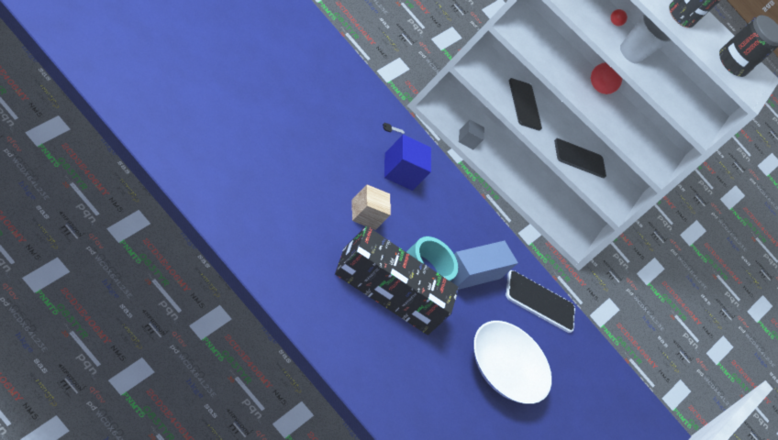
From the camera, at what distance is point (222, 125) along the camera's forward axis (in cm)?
365.0

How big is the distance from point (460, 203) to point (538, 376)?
386mm

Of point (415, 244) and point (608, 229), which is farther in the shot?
point (608, 229)

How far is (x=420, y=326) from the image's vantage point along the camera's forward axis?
363.3 cm

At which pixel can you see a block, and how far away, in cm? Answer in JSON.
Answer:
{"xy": [483, 264], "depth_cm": 375.3}

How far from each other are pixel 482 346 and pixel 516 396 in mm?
108

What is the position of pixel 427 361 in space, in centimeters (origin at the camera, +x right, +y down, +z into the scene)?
(6.6, 24.7, 360.5)

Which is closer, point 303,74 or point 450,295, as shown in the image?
point 450,295

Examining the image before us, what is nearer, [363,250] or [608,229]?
[363,250]

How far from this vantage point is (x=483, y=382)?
12.001ft

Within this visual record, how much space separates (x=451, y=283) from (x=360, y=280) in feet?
0.554

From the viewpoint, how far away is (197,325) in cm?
421.7

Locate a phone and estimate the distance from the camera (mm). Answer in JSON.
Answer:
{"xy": [540, 301], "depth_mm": 3864}

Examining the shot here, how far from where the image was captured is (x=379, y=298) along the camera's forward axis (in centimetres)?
360.9

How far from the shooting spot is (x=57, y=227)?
13.616ft

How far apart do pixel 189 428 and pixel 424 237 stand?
68.0 cm

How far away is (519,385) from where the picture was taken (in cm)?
370.2

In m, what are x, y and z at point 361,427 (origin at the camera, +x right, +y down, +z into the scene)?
(-0.047, 0.345, 3.434)

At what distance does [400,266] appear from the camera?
3590 mm
